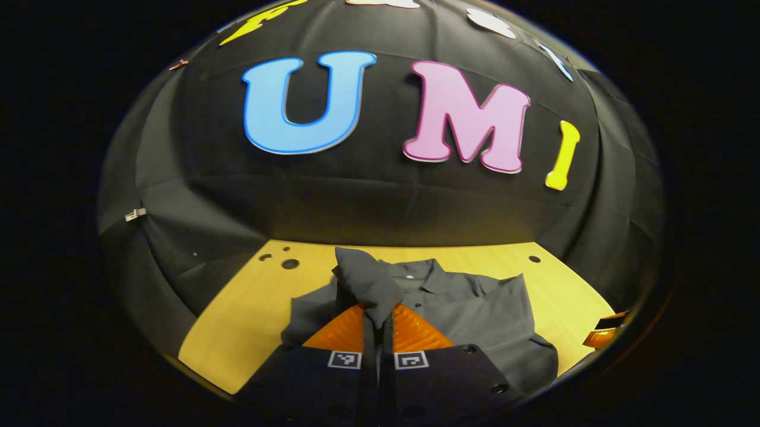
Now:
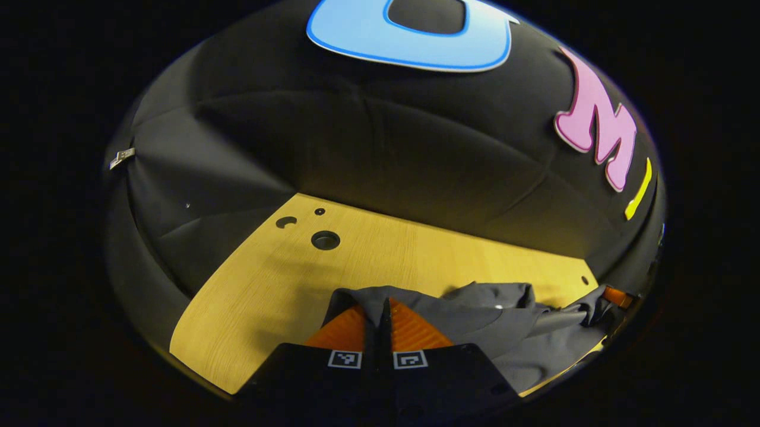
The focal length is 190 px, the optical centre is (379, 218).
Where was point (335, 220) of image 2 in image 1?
[296, 252]
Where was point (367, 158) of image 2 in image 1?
[302, 210]
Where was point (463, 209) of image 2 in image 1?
[374, 229]
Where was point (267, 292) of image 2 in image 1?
[257, 295]
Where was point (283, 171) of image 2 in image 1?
[258, 226]
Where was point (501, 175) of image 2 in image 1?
[384, 200]
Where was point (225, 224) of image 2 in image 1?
[225, 265]
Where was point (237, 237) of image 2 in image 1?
[235, 274]
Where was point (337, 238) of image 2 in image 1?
[297, 262]
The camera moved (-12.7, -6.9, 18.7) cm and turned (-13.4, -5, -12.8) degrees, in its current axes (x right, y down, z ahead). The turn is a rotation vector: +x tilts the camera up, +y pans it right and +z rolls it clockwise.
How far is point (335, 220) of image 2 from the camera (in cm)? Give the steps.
Match in image 1: (296, 252)
Lens distortion: too large to triangulate
Estimated depth ≈ 38.2 cm
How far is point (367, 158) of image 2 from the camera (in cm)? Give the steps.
Match in image 1: (302, 210)
Lens distortion: too large to triangulate
Estimated depth ≈ 29.6 cm
